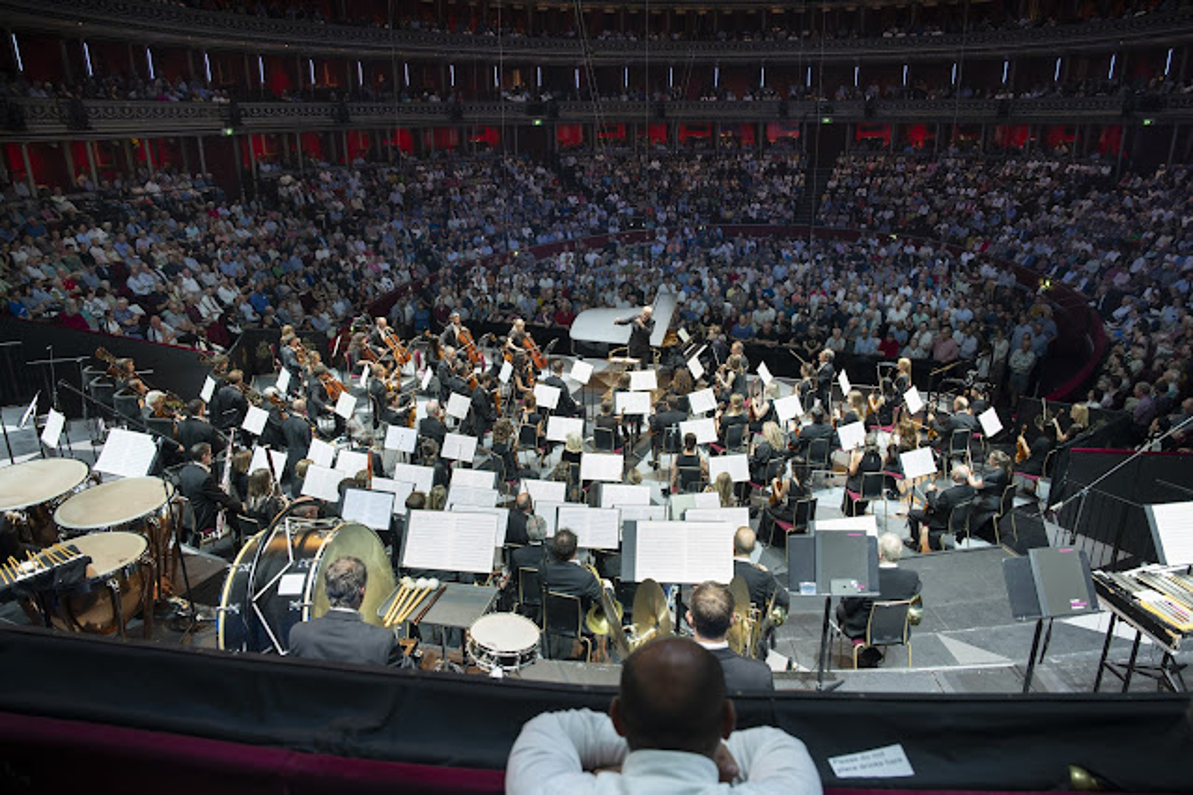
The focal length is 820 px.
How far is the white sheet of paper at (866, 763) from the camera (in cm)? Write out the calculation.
Endpoints: (829, 766), (909, 760)
Real span ≈ 26.7 cm
Apparent span = √((909 - 829)² + (766 - 760)²) = 80 px
Distance = focal length × real span / apparent span = 820 × 26.7 / 80 = 273.7 cm
